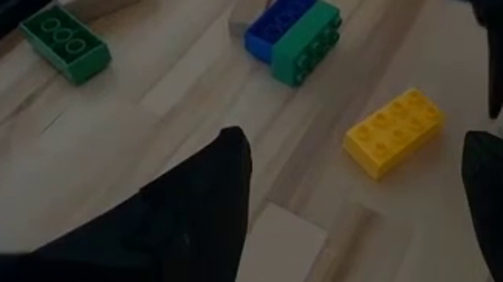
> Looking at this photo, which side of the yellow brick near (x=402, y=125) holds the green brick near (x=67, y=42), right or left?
Left.
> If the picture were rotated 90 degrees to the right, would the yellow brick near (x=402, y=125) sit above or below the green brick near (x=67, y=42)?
Below.
